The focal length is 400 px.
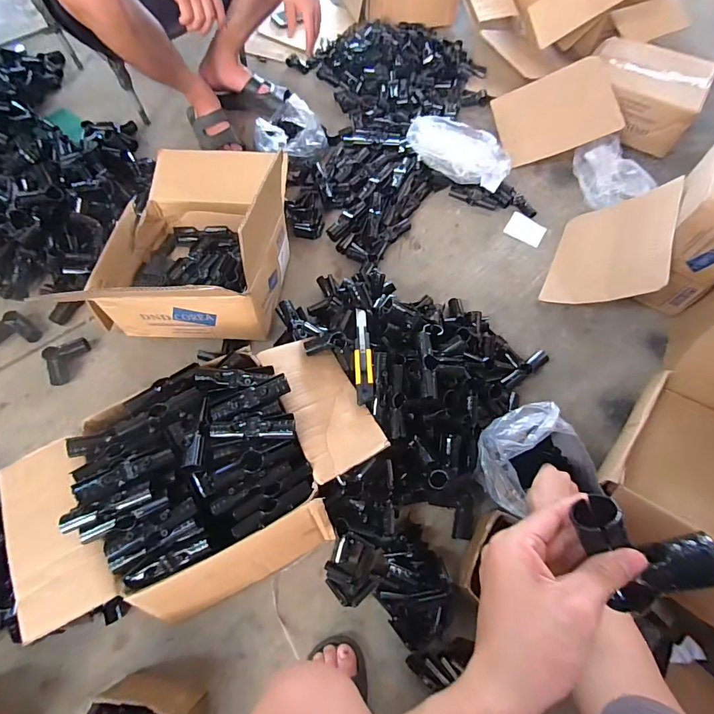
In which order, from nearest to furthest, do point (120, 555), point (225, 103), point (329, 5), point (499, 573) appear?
point (499, 573), point (120, 555), point (225, 103), point (329, 5)

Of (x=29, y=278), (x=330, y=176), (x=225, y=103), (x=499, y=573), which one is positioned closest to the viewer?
(x=499, y=573)

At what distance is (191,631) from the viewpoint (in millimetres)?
669

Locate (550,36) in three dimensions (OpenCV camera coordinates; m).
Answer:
(0.655, -1.085, 1.346)

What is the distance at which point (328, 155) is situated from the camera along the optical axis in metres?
1.159

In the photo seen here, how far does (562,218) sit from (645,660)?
1.027 metres

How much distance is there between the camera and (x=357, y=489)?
67.6cm

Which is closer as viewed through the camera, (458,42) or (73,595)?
(73,595)

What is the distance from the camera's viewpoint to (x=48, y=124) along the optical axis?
46.15 inches

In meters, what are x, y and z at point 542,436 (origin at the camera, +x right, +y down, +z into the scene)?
(0.325, 0.139, 0.694)

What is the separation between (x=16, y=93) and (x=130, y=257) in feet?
2.629

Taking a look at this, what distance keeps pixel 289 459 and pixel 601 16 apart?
172.9 cm

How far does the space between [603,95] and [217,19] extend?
100.8 centimetres

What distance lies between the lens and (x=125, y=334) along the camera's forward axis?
2.884 feet

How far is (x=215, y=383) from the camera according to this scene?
2.286 ft

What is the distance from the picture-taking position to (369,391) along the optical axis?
2.334 ft

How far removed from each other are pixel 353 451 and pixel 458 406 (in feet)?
0.690

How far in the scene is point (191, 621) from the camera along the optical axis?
0.668 meters

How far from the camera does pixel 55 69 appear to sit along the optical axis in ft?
4.161

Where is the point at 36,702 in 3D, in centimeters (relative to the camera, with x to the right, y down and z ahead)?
(-50.5, 54.4, 63.2)

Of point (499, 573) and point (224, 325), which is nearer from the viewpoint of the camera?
point (499, 573)

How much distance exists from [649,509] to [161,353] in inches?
37.48
